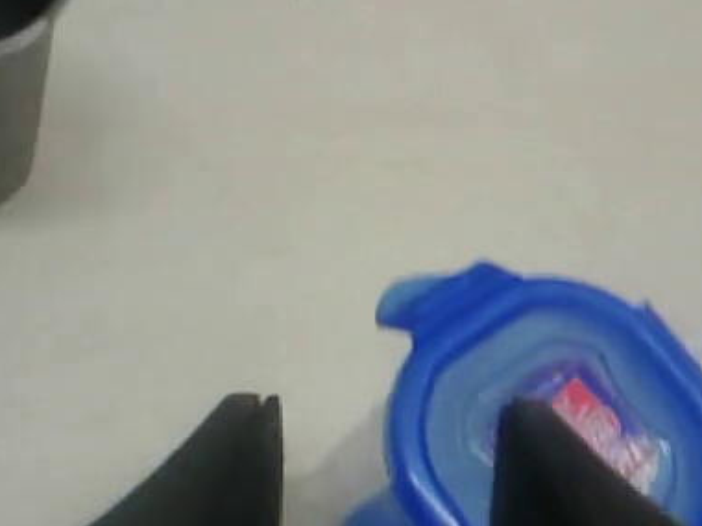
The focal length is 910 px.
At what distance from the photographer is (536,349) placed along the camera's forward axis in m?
0.203

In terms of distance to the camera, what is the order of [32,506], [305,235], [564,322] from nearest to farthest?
[564,322] < [32,506] < [305,235]

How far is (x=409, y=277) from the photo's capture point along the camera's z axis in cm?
41.7

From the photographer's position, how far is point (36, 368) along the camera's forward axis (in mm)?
356

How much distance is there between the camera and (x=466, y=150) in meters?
0.462

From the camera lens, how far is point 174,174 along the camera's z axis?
41.2 centimetres

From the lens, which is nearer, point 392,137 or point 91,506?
point 91,506

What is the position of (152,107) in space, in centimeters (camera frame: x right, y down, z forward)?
(-9.1, -7.1, 42.5)

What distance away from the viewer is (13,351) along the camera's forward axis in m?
0.357

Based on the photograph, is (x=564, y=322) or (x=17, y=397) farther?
(x=17, y=397)

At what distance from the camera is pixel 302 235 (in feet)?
1.359

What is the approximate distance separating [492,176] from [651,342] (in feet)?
0.847

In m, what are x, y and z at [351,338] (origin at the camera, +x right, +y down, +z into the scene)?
(0.000, 0.033, 0.396)

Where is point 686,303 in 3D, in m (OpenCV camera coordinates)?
(0.171, 0.021, 0.455)

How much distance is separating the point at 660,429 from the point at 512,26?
14.02 inches

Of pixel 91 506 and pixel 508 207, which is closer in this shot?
pixel 91 506

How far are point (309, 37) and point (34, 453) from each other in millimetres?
244

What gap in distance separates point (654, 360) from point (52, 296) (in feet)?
0.819

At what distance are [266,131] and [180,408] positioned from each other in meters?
0.143

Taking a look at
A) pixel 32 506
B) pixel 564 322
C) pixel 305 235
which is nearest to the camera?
pixel 564 322

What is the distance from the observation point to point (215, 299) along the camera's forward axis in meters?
0.388

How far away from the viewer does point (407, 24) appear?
0.493 meters

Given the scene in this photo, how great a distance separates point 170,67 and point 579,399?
11.85 inches
